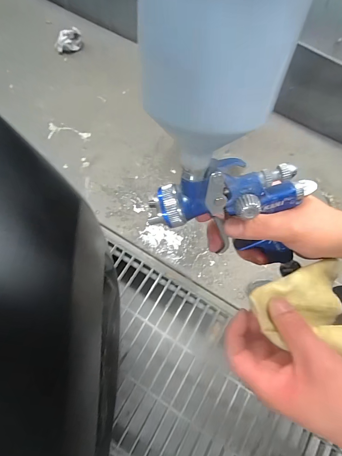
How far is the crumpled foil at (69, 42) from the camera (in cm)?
135.4
